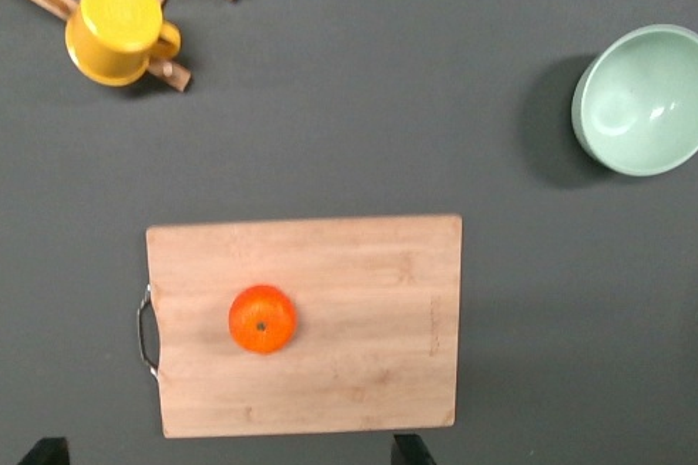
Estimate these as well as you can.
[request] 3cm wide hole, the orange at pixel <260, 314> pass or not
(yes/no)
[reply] No.
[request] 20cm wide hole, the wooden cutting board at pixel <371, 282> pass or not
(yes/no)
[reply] No.
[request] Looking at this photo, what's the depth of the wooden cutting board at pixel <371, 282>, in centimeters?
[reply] 58.7cm.
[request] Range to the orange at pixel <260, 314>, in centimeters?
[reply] 53.8cm.
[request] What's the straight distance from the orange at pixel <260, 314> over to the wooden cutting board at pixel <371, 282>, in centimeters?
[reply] 13.1cm.
